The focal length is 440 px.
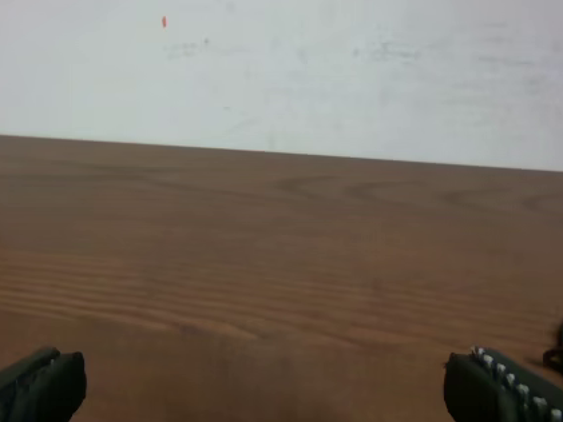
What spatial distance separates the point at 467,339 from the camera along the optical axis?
0.329m

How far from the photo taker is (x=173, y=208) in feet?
1.551

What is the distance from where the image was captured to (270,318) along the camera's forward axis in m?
0.339

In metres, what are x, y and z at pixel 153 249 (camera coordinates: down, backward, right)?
(0.036, -0.408, -0.122)

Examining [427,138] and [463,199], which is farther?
[427,138]

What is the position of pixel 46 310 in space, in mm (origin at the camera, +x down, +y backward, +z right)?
(78, -331, -184)

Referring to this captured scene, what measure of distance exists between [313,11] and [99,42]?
0.278 meters

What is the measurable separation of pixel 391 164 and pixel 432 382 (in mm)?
361

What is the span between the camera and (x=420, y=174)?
582 mm

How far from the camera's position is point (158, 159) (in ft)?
1.910

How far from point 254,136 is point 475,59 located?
0.975 ft

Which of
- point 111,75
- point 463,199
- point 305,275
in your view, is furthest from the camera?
point 111,75

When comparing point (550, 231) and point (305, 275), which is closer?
point (305, 275)

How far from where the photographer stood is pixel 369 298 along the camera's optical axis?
0.365 metres

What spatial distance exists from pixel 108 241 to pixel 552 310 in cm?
40.0

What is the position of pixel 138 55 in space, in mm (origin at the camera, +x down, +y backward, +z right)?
(-204, -567, -188)

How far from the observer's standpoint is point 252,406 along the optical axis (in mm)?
270

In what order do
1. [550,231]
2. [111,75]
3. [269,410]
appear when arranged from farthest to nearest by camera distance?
[111,75]
[550,231]
[269,410]

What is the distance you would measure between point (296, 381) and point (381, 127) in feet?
1.316

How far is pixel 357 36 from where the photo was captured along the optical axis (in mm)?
540

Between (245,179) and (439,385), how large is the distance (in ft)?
1.088

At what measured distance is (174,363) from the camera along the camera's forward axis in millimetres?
295
